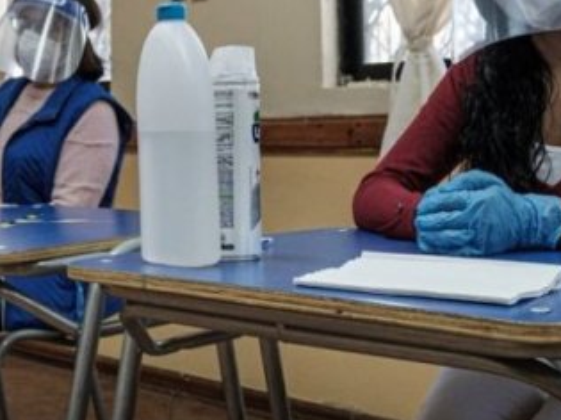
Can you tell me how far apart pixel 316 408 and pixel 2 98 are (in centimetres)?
116

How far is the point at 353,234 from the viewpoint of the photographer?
109cm

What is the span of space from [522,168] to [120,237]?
1.78ft

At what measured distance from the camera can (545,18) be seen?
1.04m

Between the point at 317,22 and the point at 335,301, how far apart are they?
6.02 feet

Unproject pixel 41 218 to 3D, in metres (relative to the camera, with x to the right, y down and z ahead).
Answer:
(-0.39, 0.01, 1.39)

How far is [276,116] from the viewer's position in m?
2.46

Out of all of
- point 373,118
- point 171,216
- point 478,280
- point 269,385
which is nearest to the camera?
point 478,280

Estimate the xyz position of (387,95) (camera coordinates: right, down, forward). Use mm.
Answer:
(278, -300, 2232)

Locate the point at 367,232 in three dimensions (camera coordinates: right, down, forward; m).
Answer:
(0.11, 0.03, 1.09)

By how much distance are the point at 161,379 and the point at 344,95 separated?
113cm

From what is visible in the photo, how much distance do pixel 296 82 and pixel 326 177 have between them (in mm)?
293

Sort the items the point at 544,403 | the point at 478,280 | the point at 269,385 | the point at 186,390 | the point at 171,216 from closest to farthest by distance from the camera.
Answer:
the point at 478,280 → the point at 171,216 → the point at 544,403 → the point at 269,385 → the point at 186,390

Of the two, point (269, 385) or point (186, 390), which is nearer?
point (269, 385)

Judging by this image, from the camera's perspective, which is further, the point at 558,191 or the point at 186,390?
the point at 186,390

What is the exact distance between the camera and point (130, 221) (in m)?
1.34

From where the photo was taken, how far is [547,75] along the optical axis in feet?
3.97

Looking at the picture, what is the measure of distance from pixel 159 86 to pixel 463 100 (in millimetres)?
539

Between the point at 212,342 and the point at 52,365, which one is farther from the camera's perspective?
the point at 52,365

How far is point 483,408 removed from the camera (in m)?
1.01

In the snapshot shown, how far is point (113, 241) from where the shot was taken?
111 centimetres

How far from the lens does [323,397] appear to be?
2377mm

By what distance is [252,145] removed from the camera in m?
0.85
